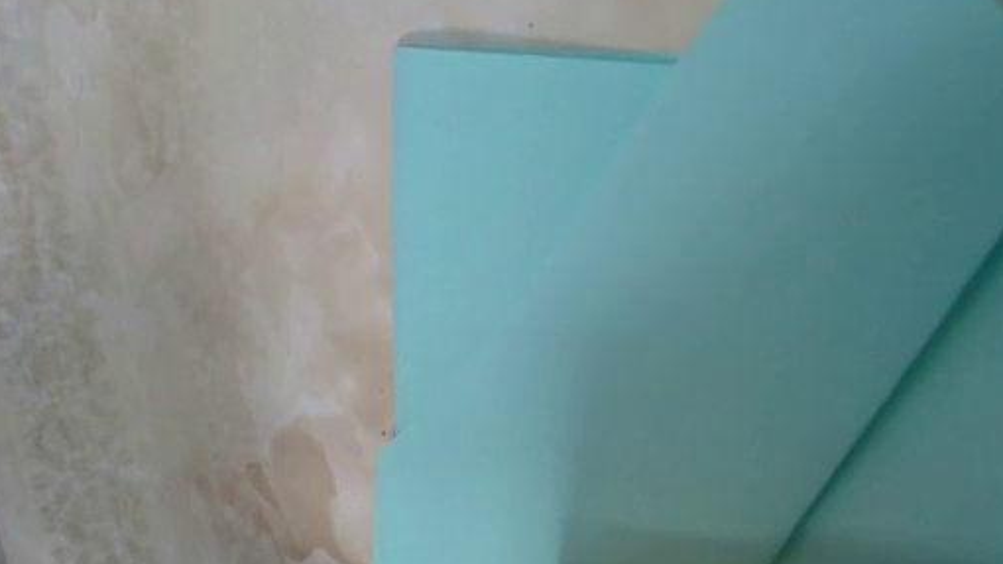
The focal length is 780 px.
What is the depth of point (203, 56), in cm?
13.4
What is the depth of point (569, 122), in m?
0.076
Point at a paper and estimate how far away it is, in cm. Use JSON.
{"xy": [787, 223], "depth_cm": 6.3}
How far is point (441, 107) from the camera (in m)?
0.090
